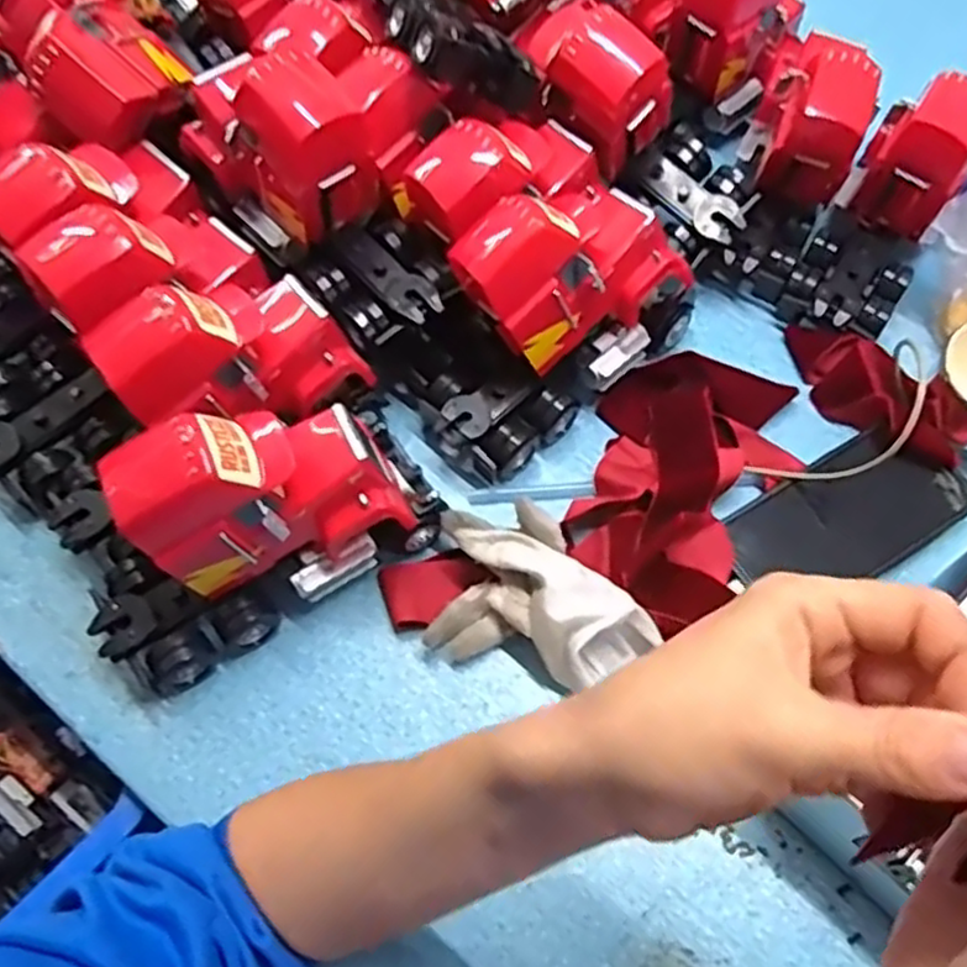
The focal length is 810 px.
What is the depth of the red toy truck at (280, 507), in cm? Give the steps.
Endpoints: (102, 652), (415, 467)
Physical span ≈ 19.3 cm
Span in the image = √((415 − 102)² + (652 − 467)²) = 364 px
Depth = focal length × physical span ÷ span in the image = 810 × 19.3 ÷ 364 = 42.9 cm
